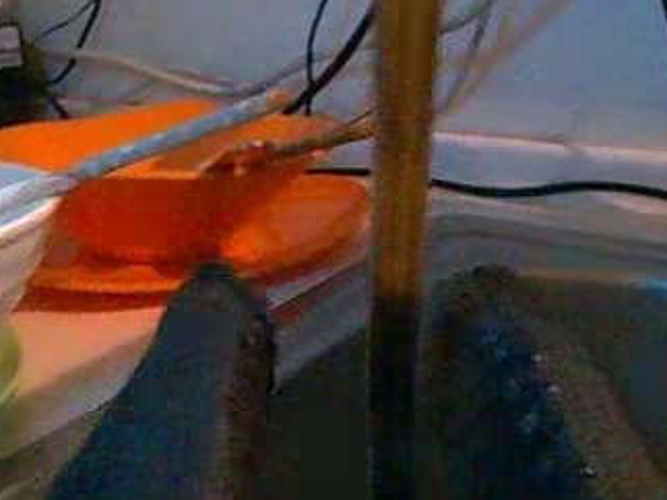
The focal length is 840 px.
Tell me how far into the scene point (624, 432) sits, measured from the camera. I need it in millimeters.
68
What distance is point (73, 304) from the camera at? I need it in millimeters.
370
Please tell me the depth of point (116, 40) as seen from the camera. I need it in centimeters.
67.8
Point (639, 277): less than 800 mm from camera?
Yep
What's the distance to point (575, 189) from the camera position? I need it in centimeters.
49.0
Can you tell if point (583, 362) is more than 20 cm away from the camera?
Nope
